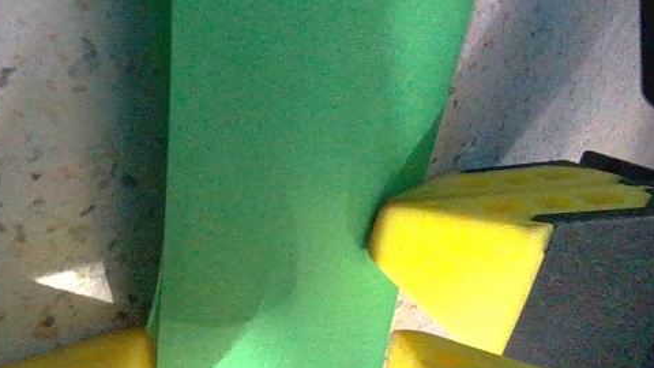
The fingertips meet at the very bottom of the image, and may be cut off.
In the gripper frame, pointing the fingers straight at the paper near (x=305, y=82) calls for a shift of 1 centimeter right and 4 centimeters up.
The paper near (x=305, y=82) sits 5 centimeters from the gripper's fingertips.
